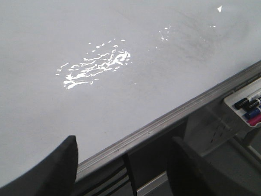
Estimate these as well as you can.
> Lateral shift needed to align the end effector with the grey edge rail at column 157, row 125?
right: 5.3 centimetres
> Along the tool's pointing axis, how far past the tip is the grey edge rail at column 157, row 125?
17.5 centimetres
